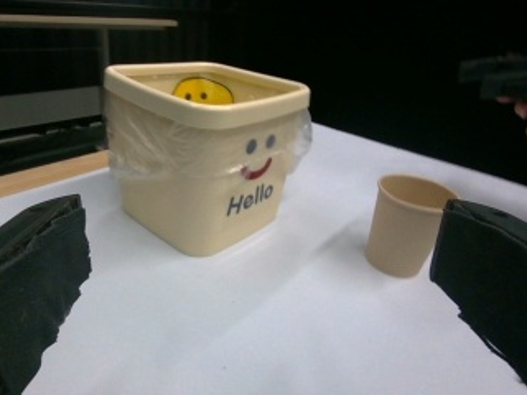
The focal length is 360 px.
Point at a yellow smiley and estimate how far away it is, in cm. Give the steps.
Position in the image: (203, 91)
Edges: (175, 87), (231, 93)
Apparent span = √((231 − 175)² + (93 − 87)²) = 56 px
True span ≈ 6.8 cm
Distance from the camera = focal length × true span / apparent span = 360 × 6.8 / 56 = 43.7 cm
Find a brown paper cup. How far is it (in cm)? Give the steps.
Position in the image: (389, 249)
Edges: (380, 268), (423, 179)
Apparent span = √((423 − 380)² + (268 − 179)²) = 99 px
True span ≈ 10.0 cm
Distance from the camera = focal length × true span / apparent span = 360 × 10.0 / 99 = 36.4 cm
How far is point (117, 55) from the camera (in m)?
2.062
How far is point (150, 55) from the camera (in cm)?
215.8
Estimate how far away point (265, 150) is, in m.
0.330
